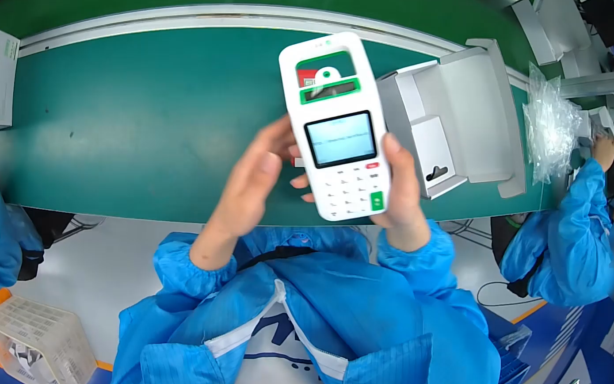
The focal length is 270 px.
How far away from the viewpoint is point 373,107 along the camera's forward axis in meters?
0.209

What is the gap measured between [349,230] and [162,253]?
337mm

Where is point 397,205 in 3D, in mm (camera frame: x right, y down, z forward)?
(87, 14, 251)

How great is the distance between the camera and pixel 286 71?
0.729ft

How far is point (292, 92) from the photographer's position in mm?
218

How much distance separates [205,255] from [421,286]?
272 mm

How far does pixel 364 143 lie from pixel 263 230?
29.9 cm

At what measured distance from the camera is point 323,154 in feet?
0.769

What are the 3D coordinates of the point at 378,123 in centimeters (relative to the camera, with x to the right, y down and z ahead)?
(6.0, -5.5, 21.5)

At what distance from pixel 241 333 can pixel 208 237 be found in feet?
0.407

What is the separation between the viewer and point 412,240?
286 millimetres

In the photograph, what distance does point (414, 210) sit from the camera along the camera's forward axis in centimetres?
25.5

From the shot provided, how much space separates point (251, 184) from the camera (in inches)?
9.62

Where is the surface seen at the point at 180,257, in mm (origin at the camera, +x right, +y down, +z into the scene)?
(-158, 86, 313)

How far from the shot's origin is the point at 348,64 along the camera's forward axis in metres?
0.229

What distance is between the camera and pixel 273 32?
360 millimetres
